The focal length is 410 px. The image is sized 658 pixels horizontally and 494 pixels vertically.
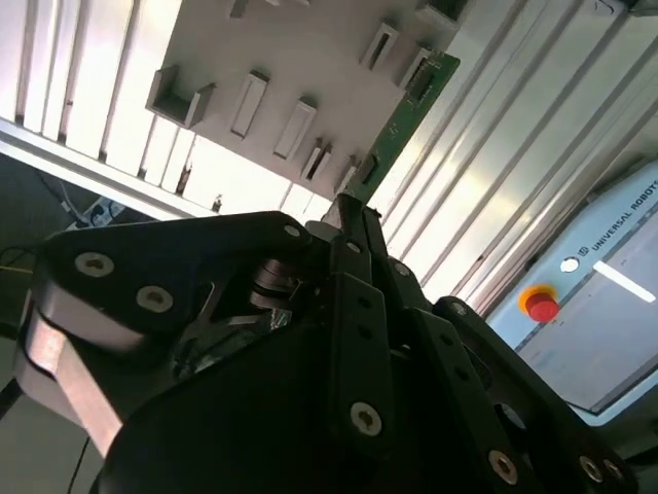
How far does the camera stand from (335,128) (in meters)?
0.37

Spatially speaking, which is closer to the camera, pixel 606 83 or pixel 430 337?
pixel 430 337

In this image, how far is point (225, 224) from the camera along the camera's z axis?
0.343ft

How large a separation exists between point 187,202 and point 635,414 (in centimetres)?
229.0

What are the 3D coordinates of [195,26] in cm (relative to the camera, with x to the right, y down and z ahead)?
(-10.8, -17.8, 33.1)

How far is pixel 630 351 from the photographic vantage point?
0.46 metres

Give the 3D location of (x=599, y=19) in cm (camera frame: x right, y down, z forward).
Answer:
(22.1, -18.3, 32.7)

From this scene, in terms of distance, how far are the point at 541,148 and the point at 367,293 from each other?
0.35m

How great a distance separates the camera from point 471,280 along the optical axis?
0.46 m

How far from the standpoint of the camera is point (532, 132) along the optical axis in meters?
0.37

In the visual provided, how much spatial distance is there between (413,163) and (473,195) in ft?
0.23

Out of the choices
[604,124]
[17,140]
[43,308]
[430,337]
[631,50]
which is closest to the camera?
[43,308]

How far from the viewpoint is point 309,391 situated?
0.242 feet

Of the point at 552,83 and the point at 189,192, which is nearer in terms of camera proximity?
the point at 552,83

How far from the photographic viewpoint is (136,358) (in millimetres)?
70

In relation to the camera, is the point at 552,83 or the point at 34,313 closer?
the point at 34,313

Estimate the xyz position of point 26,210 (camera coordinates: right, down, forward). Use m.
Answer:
(-1.019, -0.113, 1.362)

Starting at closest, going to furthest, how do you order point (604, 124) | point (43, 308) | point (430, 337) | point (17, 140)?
point (43, 308) < point (430, 337) < point (604, 124) < point (17, 140)

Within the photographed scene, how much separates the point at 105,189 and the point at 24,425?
60.21 inches

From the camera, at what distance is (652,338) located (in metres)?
0.45

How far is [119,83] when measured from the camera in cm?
36.3

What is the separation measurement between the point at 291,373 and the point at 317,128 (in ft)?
1.05

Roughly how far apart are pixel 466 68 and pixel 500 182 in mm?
115
